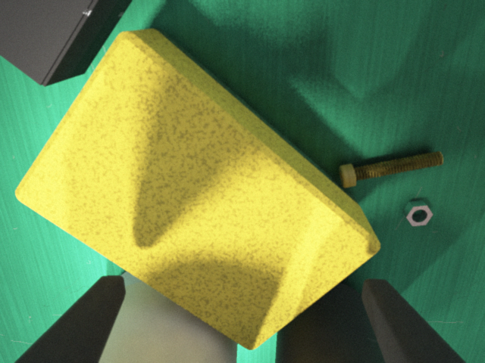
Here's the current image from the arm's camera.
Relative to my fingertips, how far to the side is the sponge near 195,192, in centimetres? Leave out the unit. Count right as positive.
-1.6
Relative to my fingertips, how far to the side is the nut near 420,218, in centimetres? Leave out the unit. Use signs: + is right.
+7.7
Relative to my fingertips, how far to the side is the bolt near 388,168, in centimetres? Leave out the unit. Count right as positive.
+5.7
